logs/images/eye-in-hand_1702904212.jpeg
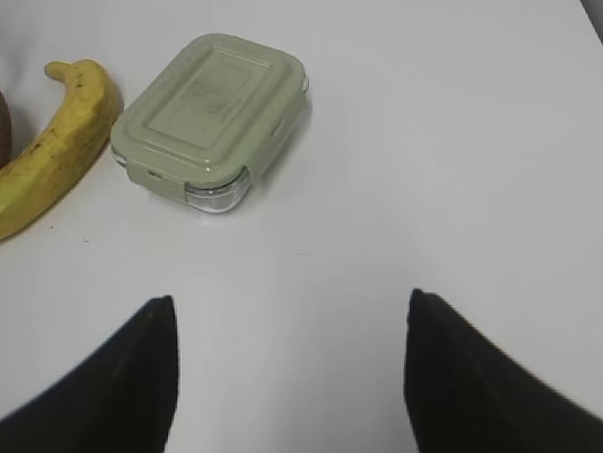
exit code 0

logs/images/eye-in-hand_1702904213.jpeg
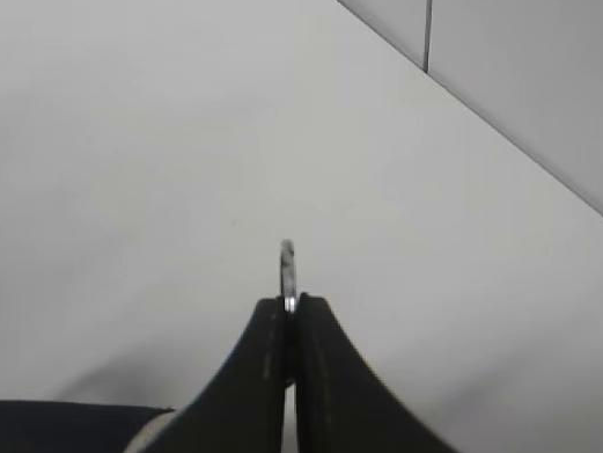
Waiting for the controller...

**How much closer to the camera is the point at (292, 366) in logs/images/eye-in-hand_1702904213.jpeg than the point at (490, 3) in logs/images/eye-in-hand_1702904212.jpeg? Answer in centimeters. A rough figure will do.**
46 cm

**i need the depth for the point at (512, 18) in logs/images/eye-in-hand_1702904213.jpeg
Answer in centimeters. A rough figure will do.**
35 cm

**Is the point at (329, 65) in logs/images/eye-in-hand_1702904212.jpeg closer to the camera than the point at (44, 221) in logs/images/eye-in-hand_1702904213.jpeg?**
no

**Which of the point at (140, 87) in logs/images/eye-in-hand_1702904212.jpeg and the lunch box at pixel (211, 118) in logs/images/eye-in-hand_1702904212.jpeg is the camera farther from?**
the point at (140, 87) in logs/images/eye-in-hand_1702904212.jpeg

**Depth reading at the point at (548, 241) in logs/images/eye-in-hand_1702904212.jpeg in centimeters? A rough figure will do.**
40 cm

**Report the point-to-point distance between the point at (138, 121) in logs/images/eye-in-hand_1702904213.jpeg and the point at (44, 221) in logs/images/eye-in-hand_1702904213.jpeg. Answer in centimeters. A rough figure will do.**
11 cm

